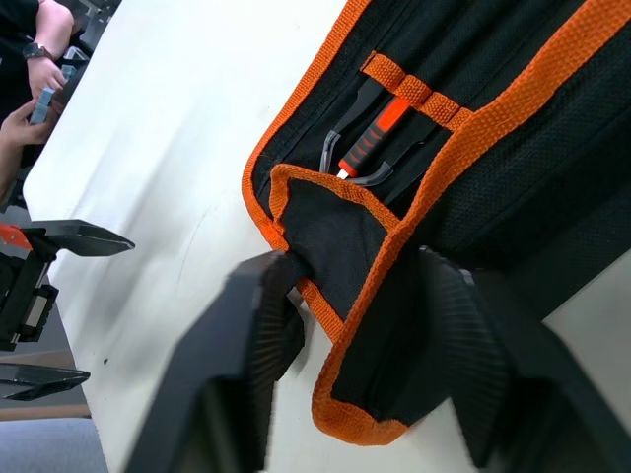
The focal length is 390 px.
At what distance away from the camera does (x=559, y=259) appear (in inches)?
3.88

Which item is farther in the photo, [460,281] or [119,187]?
[119,187]

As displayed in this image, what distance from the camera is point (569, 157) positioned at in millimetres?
90

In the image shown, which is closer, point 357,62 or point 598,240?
point 598,240

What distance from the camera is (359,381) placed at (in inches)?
4.52

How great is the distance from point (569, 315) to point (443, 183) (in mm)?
52

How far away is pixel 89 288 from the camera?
0.321 m

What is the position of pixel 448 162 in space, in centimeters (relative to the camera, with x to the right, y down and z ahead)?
(3.3, -1.7, 9.6)

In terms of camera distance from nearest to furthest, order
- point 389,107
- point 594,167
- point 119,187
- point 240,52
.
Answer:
point 594,167 < point 389,107 < point 240,52 < point 119,187

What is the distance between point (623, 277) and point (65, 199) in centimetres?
48.1

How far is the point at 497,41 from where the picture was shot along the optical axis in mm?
124

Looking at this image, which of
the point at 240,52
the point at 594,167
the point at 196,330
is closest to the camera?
the point at 196,330

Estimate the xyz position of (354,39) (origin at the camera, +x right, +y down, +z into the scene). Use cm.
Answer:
(1.7, -8.1, 16.0)

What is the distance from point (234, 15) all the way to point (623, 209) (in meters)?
0.310

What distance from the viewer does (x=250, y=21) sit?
0.950 ft

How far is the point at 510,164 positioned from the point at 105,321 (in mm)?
296

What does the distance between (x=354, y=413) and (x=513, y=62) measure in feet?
0.391

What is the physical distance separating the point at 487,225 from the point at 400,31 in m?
0.093

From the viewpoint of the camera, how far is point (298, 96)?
0.582 feet

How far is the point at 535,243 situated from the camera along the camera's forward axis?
0.098 meters

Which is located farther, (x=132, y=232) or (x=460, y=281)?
(x=132, y=232)

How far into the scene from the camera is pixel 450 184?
9.9 centimetres

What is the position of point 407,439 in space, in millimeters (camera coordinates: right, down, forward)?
(32, 72, 132)
